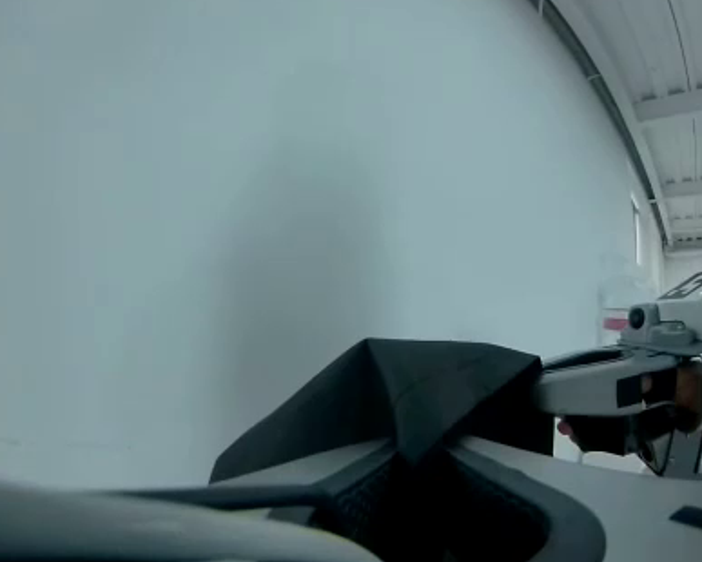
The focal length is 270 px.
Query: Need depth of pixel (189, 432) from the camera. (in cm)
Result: 31.2 cm
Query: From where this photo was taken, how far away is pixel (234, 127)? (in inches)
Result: 14.1 in
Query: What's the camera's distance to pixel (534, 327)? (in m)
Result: 0.644 m
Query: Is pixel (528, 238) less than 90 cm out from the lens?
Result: yes
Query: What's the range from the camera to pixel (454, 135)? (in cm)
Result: 54.2 cm
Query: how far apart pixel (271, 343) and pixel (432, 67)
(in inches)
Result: 25.8 in
